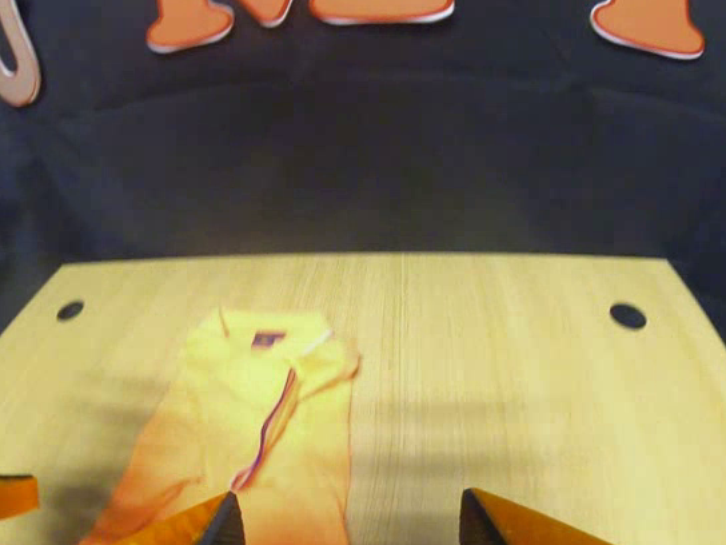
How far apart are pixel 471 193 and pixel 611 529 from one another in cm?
46.5

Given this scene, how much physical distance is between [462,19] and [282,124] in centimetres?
26.0

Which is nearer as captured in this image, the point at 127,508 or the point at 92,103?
the point at 127,508

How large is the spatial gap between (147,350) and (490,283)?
0.47 m

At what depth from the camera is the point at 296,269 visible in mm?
639

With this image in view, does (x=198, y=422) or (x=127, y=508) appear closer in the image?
(x=127, y=508)

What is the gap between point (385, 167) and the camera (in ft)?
1.74

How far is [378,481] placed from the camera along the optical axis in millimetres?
337

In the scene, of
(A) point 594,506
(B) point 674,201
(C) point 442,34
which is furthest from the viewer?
(B) point 674,201

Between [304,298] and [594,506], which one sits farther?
[304,298]

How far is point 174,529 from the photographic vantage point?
100 mm

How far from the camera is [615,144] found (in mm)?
446

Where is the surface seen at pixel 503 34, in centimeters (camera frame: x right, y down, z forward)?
(15.3, -29.5, 37.7)

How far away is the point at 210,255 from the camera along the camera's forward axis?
678 millimetres

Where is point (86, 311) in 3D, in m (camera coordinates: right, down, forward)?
(-0.443, 0.061, 0.581)

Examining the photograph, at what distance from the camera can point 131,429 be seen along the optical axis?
1.271ft

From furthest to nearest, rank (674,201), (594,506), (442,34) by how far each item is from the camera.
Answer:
(674,201)
(442,34)
(594,506)

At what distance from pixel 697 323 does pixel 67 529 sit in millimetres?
821

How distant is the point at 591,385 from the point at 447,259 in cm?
30.4

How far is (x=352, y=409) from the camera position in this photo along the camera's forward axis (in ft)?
1.35

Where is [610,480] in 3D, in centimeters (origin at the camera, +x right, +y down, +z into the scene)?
(23.8, 21.0, 30.7)

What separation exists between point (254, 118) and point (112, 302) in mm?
390

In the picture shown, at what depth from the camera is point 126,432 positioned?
0.38 metres
